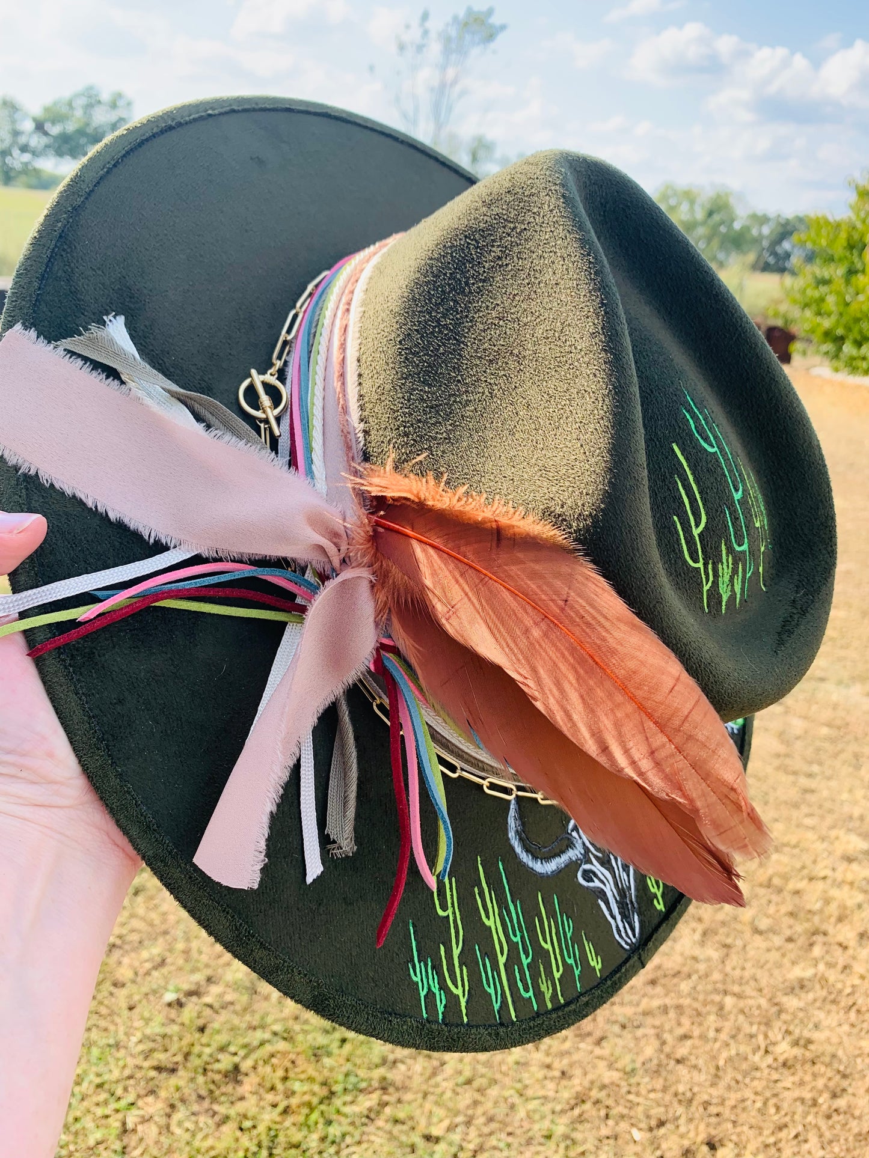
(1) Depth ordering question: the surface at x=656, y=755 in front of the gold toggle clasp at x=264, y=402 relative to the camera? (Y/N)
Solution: Y
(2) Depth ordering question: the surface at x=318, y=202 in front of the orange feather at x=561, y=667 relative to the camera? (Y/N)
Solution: N
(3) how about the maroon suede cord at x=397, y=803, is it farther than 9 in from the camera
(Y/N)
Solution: Y
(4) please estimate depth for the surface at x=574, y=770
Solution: About 35.8 cm
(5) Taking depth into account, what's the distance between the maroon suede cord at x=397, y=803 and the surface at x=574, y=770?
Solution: About 6.4 cm
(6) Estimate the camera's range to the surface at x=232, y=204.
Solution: About 42.3 cm
